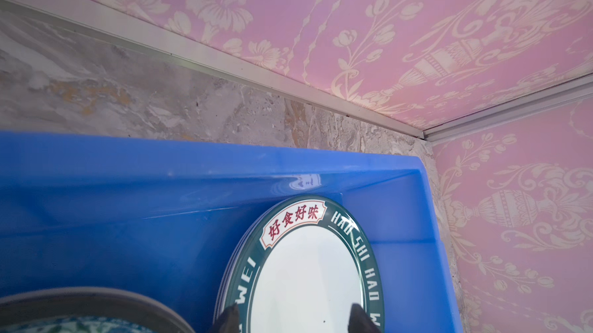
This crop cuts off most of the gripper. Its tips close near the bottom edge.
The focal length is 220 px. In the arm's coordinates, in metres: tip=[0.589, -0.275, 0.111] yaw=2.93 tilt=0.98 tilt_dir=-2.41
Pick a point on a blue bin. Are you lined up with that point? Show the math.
Blue bin: at (127, 229)
Where the gripper would land if it went straight down: (210, 293)
Error right in the image ≈ -0.053 m
Error up in the image ≈ 0.039 m
Image right, in the arm's axes = (cos(yaw), sin(yaw)) = (cos(2.93), sin(2.93)) = (-0.978, 0.210)
Image up, in the arm's axes = (-sin(yaw), cos(yaw)) = (-0.210, -0.978)
Move = error right * image right + error up * image up = -0.053 * (-0.978, 0.210) + 0.039 * (-0.210, -0.978) = (0.044, -0.049) m
Goal = tip + move = (0.589, -0.275) + (0.044, -0.049) = (0.633, -0.324) m
Length of the move = sqrt(0.044^2 + (-0.049)^2) = 0.066 m
Lined up (within 0.02 m)? 0.066 >= 0.02, so no
